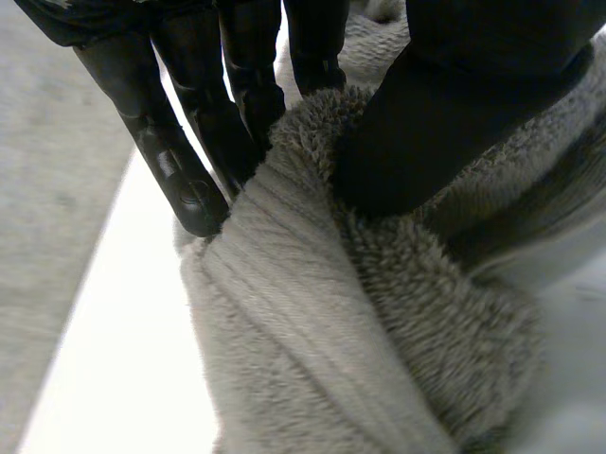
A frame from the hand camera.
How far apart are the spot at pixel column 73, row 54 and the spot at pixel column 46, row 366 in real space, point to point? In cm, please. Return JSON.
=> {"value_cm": 55.8}
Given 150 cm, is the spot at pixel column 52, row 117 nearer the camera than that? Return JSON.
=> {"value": true}
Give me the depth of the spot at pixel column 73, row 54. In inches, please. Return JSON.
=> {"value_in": 27.4}
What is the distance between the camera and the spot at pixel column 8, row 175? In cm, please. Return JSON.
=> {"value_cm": 57.3}
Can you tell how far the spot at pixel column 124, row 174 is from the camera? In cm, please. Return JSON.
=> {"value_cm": 70.6}
